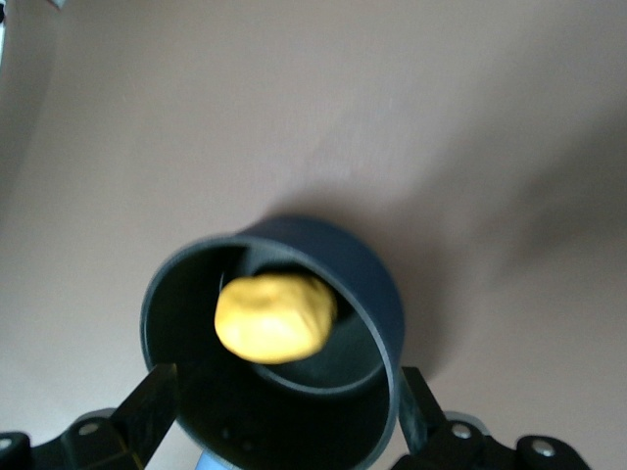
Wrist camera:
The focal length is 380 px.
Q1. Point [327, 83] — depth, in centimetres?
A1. 25.6 cm

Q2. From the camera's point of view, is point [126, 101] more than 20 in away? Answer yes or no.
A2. no

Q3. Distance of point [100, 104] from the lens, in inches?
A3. 12.9 in

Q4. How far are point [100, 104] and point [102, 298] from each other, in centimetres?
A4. 19.2 cm

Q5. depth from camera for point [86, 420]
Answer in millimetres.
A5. 109 mm

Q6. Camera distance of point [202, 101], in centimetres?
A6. 29.3 cm

